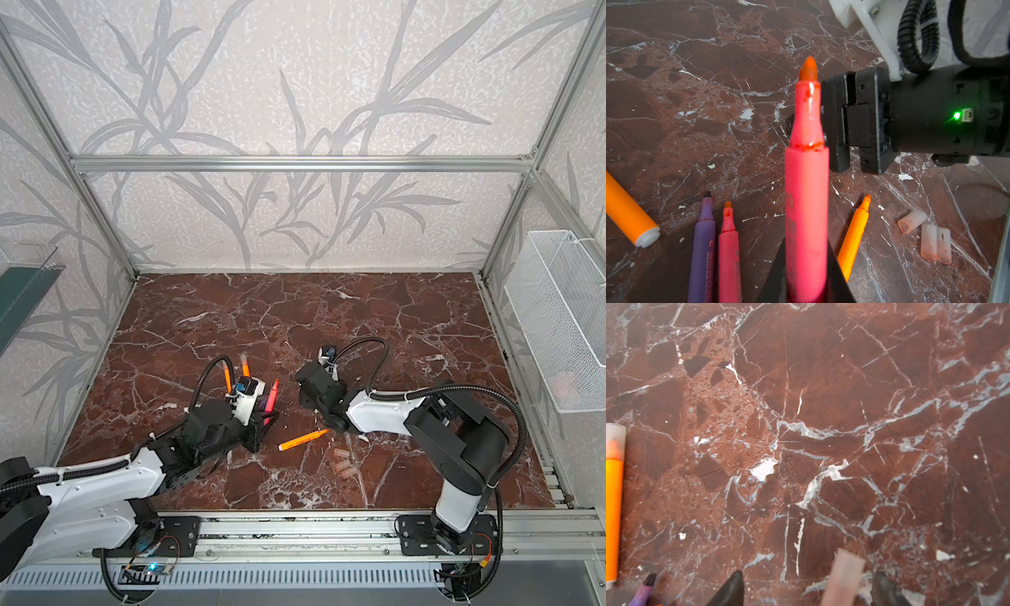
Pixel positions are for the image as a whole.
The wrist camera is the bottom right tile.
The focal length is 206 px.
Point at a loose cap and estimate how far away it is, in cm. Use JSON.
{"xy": [840, 592], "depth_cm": 11.6}
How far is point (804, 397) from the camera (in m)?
0.157
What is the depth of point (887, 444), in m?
0.131
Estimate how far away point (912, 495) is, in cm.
12.0
